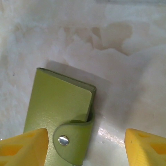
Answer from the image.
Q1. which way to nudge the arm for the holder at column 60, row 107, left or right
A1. left

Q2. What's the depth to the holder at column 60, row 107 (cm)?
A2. 13.1

